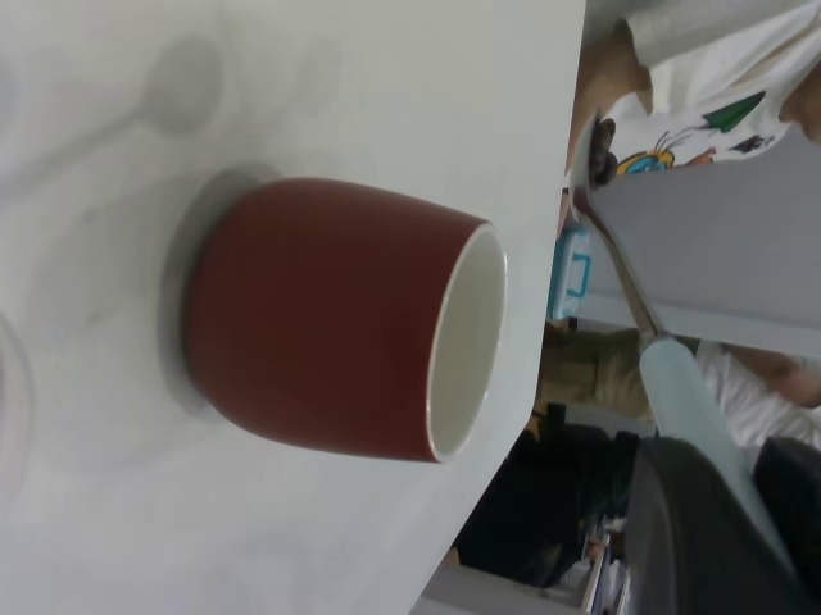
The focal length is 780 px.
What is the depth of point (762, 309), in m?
1.60
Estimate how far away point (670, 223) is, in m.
1.63
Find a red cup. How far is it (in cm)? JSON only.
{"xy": [347, 301], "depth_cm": 22.7}
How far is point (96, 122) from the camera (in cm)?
20.8
